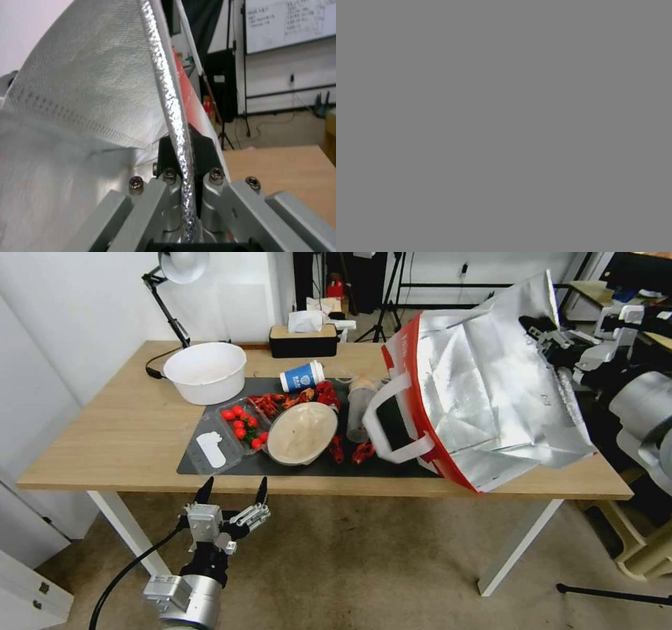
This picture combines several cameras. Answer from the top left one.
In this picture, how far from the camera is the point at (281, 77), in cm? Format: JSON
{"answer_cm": 238.9}
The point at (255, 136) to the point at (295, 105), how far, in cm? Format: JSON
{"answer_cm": 79.6}
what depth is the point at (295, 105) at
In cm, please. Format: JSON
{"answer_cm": 241.8}
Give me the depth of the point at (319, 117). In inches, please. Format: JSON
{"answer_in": 88.1}
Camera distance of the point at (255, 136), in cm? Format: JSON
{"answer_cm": 221.5}
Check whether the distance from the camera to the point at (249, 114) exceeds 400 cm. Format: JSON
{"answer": false}
